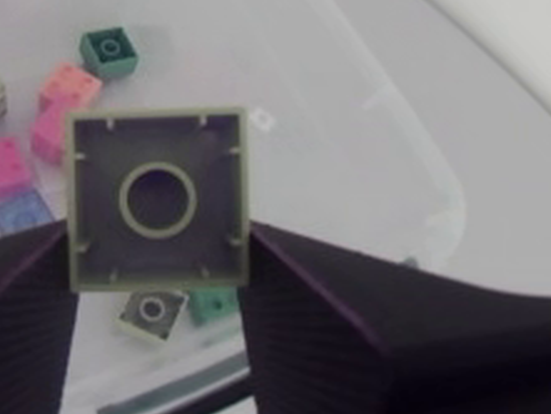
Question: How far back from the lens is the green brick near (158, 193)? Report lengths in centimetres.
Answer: Approx. 9.8cm

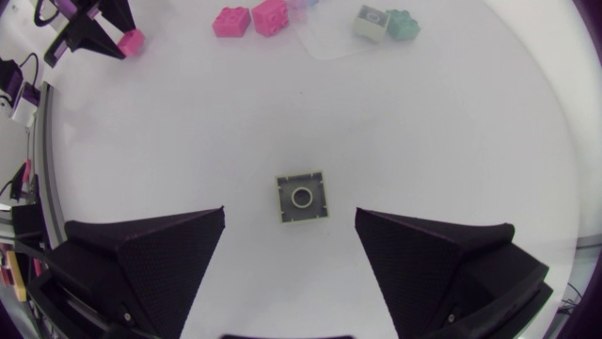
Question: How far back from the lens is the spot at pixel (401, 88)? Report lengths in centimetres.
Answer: Approx. 17.5cm

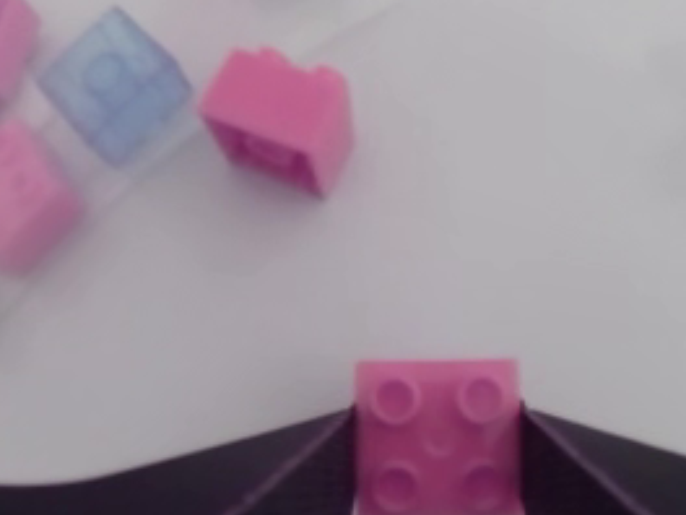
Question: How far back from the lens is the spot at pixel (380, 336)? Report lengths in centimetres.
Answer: Approx. 14.7cm

